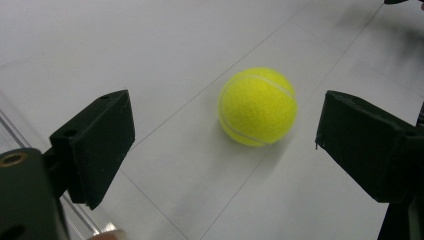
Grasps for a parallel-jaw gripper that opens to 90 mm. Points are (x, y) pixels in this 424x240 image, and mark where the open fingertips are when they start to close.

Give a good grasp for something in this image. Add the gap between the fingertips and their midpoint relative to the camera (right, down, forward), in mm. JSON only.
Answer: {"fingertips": [[209, 88], [301, 135]], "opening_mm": 87, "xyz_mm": [36, -7, 185]}

